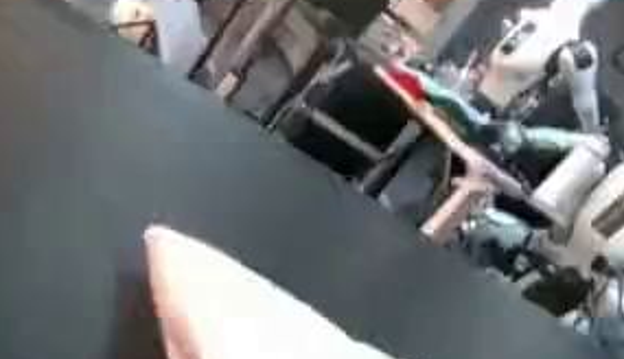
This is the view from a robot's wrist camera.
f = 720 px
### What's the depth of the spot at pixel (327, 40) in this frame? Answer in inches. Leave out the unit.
96.7

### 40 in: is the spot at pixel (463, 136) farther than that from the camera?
yes

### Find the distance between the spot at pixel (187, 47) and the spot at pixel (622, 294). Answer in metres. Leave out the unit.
2.246

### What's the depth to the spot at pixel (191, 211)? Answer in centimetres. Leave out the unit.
39.0

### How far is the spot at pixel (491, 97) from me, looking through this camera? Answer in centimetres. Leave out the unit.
324.9

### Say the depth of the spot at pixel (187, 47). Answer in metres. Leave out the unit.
3.404

